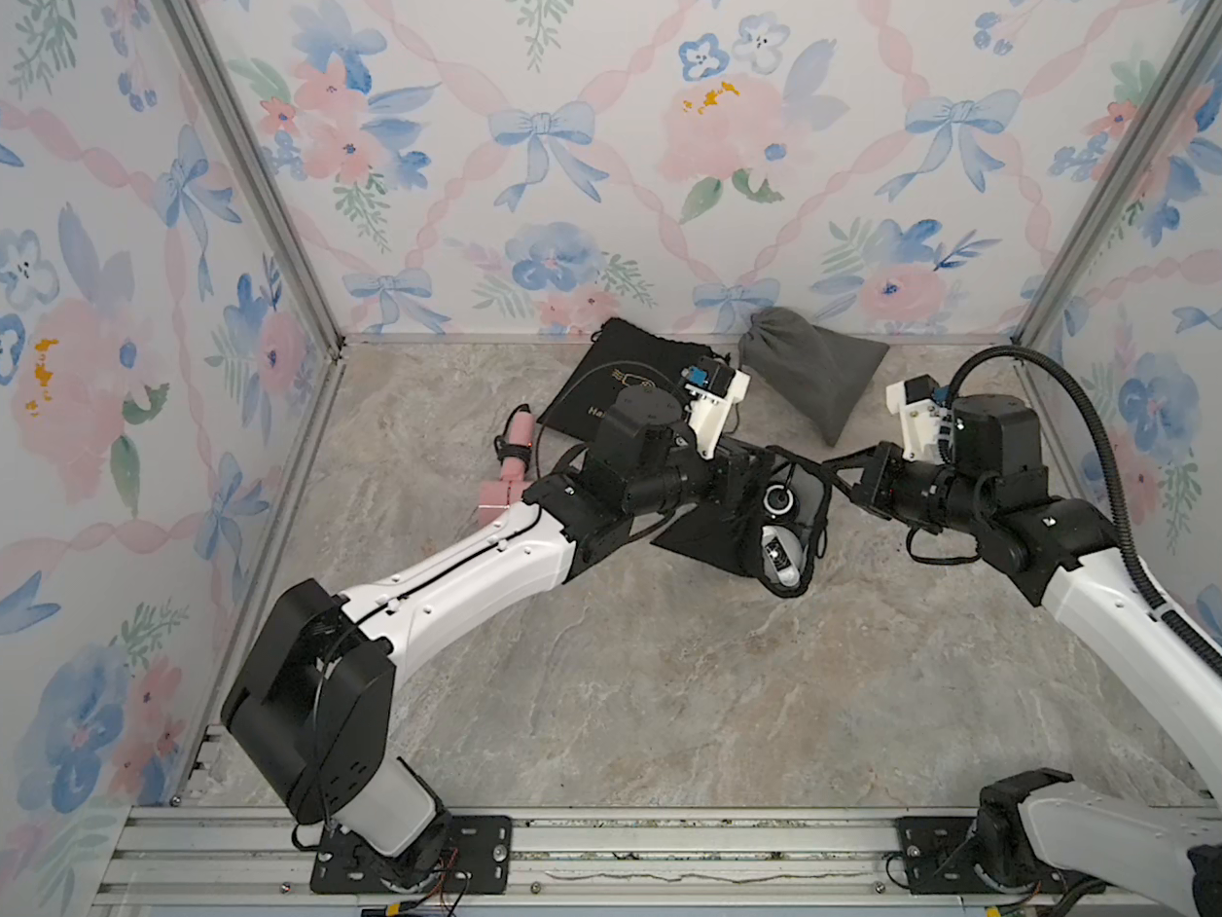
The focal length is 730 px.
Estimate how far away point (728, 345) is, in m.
1.23
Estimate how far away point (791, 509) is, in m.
0.81
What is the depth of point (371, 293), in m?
1.19
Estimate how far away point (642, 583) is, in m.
0.95
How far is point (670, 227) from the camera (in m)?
1.10
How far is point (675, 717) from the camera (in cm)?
85.0
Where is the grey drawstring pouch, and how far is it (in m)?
(778, 344), 1.127 m
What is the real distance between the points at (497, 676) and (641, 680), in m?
0.17
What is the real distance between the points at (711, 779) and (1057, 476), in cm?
67.1
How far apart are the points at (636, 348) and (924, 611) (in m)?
0.58
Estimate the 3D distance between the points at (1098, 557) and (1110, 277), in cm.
69.6
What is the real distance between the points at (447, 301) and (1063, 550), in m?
0.96
